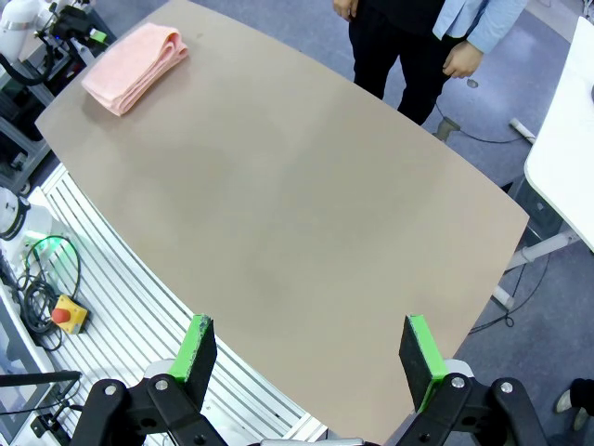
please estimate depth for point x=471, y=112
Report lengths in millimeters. 1645 mm
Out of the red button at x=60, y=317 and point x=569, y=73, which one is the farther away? Point x=569, y=73
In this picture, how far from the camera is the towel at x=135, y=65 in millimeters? 694 mm
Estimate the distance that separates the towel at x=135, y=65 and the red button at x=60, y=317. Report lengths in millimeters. 635 mm
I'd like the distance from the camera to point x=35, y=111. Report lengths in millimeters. 1506 mm
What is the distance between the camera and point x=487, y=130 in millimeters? 1611 mm
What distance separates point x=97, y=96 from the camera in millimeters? 677 mm
